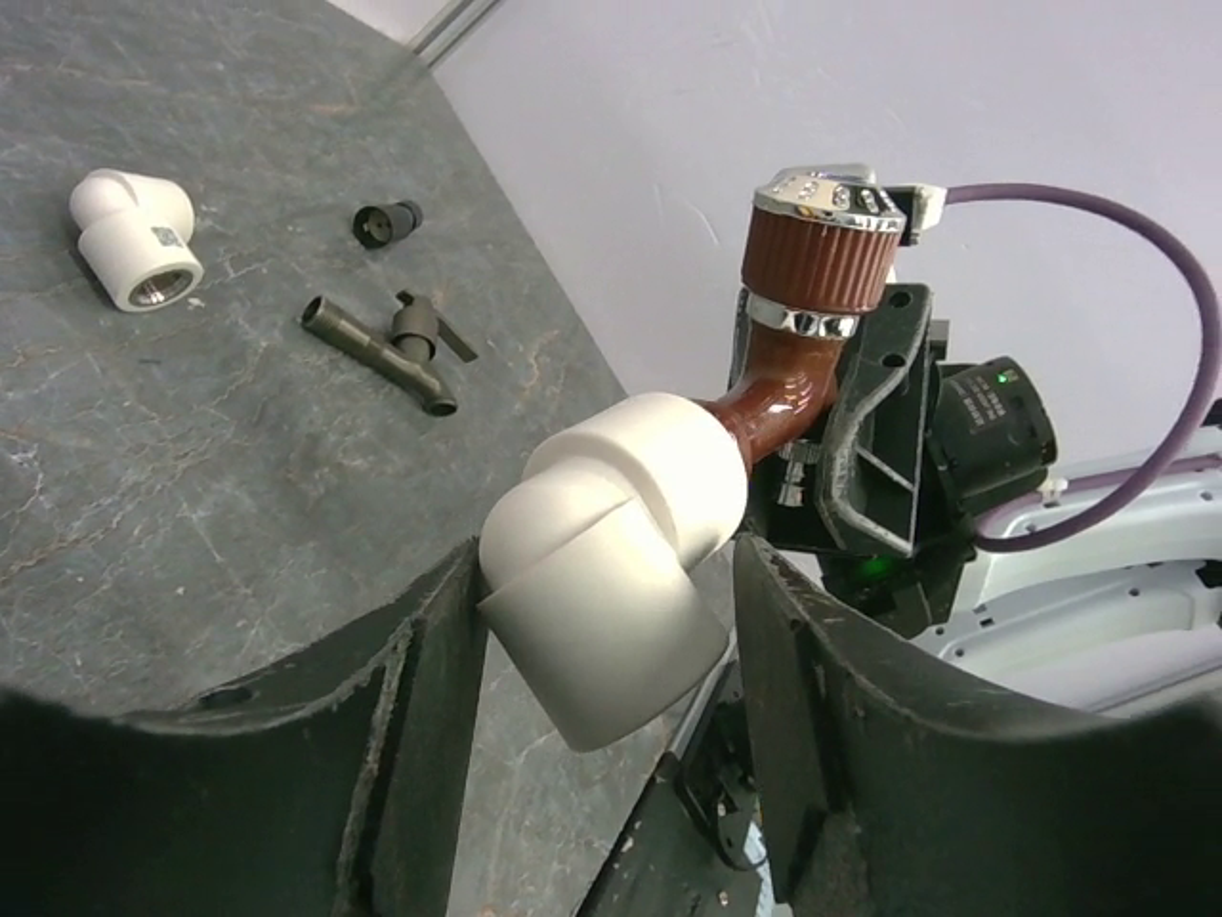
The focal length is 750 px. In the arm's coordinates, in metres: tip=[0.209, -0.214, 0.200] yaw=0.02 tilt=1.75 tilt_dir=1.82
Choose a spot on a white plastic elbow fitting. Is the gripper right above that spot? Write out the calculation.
White plastic elbow fitting: pixel (631, 495)
Spot straight below the gripper: (109, 870)
Error right in the picture ≈ -0.011 m (as if seen from straight overhead; perspective puts the point's pixel right of the landing spot)
Error up in the picture ≈ -0.003 m
Picture right, in the arm's axes = (cos(yaw), sin(yaw)) = (cos(0.02), sin(0.02)) = (1.000, 0.020)
Picture up, in the arm's axes = (-sin(yaw), cos(yaw)) = (-0.020, 1.000)
Move = error right · picture right + error up · picture up = -0.011 · (1.000, 0.020) + (-0.003) · (-0.020, 1.000) = (-0.011, -0.003) m
Goal = tip + move = (0.209, -0.214) + (-0.011, -0.003) = (0.198, -0.217) m
Length of the move = √((-0.011)² + (-0.003)²) = 0.011 m
Lined up (within 0.02 m)? 0.011 < 0.02, so yes
